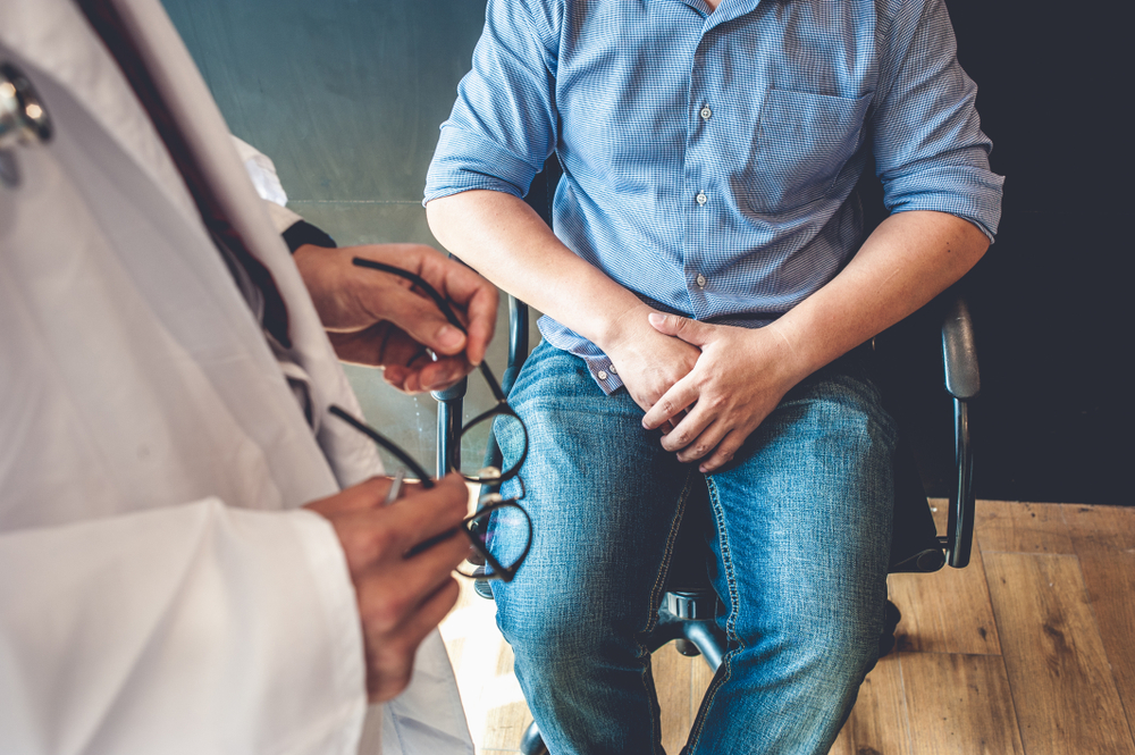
The eyeglasses has a depth from the camera of forty-two centimetres.
